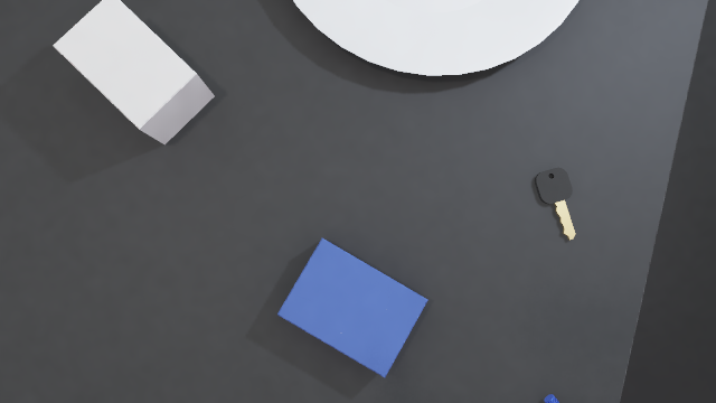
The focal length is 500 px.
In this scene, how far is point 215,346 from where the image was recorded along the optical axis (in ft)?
1.152

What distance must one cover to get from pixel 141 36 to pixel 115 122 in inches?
2.94

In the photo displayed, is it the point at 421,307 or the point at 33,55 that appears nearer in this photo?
the point at 421,307

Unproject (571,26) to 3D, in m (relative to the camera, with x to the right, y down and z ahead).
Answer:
(0.165, -0.135, 0.385)

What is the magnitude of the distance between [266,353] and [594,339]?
0.237 metres

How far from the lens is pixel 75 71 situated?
14.40 inches

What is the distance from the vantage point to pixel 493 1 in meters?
0.378

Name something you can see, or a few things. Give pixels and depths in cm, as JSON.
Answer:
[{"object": "key", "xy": [556, 195], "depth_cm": 36.8}, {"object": "block", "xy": [134, 69], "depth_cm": 31.8}, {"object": "box", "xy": [352, 307], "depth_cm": 33.5}]

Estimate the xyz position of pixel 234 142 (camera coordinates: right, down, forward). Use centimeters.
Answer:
(-9.1, -4.3, 36.5)

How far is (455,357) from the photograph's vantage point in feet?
1.172

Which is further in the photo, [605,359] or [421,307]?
[605,359]

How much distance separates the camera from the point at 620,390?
14.17 inches

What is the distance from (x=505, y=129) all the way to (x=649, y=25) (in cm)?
14.3

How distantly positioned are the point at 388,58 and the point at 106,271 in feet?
0.826

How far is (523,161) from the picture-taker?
14.69 inches

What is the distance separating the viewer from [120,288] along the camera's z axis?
35.2 cm

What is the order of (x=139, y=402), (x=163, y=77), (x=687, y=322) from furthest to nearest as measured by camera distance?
(x=687, y=322) > (x=139, y=402) > (x=163, y=77)

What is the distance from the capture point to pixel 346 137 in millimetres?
369
